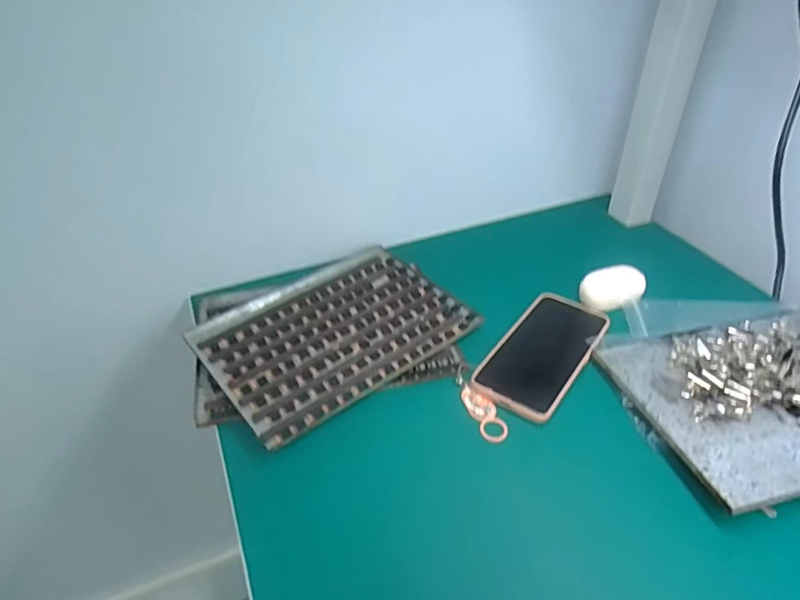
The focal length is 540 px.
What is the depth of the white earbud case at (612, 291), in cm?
58.4
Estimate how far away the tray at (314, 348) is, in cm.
55.6
